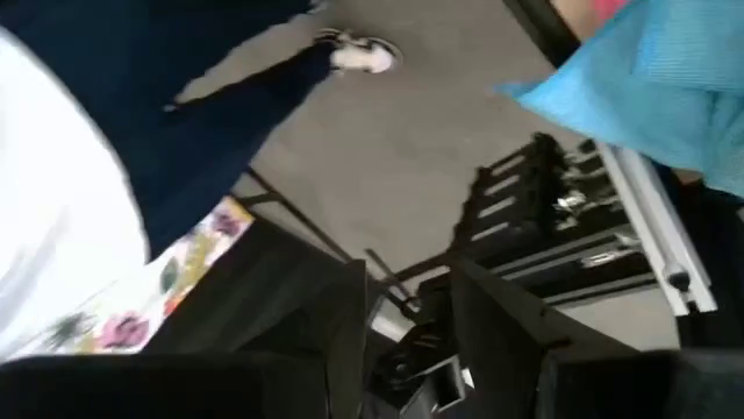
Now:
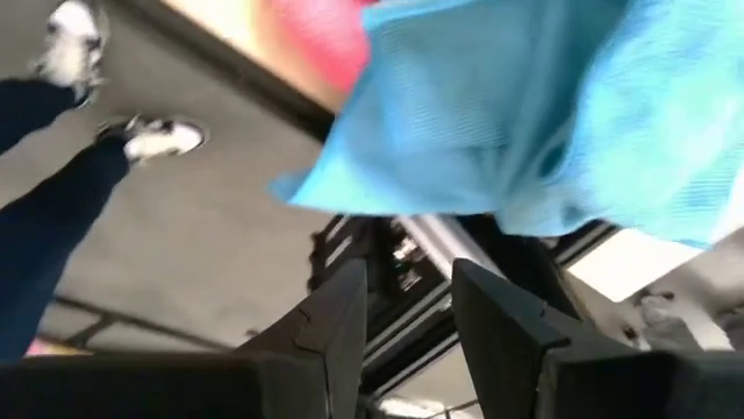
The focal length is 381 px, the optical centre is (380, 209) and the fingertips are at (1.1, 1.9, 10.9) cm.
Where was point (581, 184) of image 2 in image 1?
out of view
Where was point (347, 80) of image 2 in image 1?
[607, 7]
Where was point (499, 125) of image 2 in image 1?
out of view
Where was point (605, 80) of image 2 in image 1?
out of view
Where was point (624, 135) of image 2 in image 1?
out of view
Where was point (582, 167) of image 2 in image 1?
out of view
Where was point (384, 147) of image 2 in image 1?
[622, 74]
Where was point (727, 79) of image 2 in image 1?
out of view
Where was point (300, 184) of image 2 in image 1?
[535, 86]
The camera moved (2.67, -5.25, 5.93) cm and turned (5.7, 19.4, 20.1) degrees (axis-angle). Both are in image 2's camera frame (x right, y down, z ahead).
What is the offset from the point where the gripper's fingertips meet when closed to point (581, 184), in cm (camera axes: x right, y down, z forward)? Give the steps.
Same point in image 1: out of view, so can't triangulate
Depth ≈ 15.2 cm
Right of the camera = (x - centre x) · depth / focal length = (581 - 380) · 15.2 / 381 = 8.0 cm
Down from the camera = (y - centre y) · depth / focal length = (184 - 209) · 15.2 / 381 = -1.0 cm
From the fingertips = (right, down, depth) - fingertips = (8.0, -1.0, 15.2) - (1.1, 1.9, 10.9) = (6.9, -2.9, 4.3) cm
If I closed now, would that point be between the fingertips? no
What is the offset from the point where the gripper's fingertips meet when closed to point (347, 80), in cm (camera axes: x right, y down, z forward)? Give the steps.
Same point in image 1: (607, 7)
Lens distortion: small
With the camera's turn undone = (607, 7) rotated by (-5.7, -19.4, -20.1) degrees = (390, 34)
Parallax in y = 34 - 80 = -46 px
Pixels from centre = 34 - 209 = -175 px
Depth = (focal length · move down - pixels from centre · move ahead) / parallax = (381 · (-5.25) - (-175) · 5.93) / (-46) = (-2000.25 - (-1037.75)) / (-46) = -962.5 / (-46) = 20.9 cm
Right of the camera = (x - centre x) · depth / focal length = (347 - 380) · 20.9 / 381 = -1.8 cm
Down from the camera = (y - centre y) · depth / focal length = (80 - 209) · 20.9 / 381 = -7.1 cm
From the fingertips = (right, down, depth) - fingertips = (-1.8, -7.1, 20.9) - (1.1, 1.9, 10.9) = (-2.9, -9.0, 10.0) cm
If I closed now, would that point be between the fingertips? no
